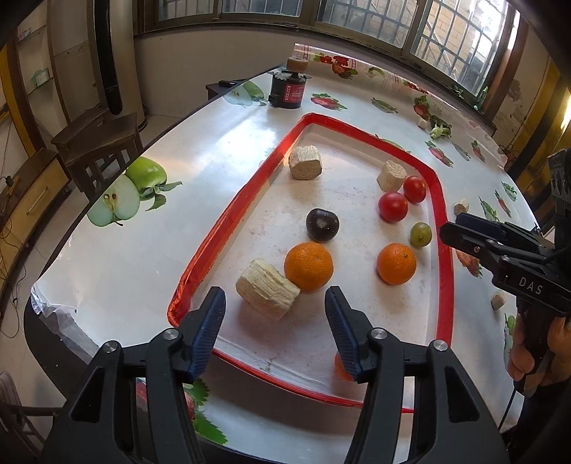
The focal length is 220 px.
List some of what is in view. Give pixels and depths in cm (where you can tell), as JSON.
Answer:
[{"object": "dark plum", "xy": [322, 225], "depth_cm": 17.2}, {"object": "green grape", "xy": [420, 234], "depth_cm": 18.7}, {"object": "chair", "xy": [96, 143], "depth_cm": 69.0}, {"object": "small orange fruit", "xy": [339, 366]}, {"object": "red-rimmed tray", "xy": [228, 214], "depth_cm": 15.7}]

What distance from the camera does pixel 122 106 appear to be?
3.927 ft

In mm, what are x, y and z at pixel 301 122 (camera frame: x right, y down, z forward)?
(34, -139, 249)

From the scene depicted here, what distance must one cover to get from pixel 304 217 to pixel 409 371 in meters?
0.16

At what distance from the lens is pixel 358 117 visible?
0.36 meters

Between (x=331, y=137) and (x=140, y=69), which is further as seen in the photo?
(x=140, y=69)

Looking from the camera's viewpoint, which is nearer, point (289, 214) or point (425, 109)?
point (289, 214)

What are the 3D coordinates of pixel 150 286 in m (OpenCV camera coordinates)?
(-0.094, 0.039, 0.145)

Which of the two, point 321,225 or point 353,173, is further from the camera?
point 353,173

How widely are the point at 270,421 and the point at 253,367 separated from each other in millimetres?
41

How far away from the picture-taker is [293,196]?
0.703ft

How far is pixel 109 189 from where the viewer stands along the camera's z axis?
0.17 metres

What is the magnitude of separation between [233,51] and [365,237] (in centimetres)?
152.6

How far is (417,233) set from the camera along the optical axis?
0.19m

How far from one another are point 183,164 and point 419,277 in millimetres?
273

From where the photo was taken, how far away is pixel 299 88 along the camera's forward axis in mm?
305

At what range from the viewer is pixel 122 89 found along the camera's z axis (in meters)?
1.10

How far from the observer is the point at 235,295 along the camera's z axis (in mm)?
153
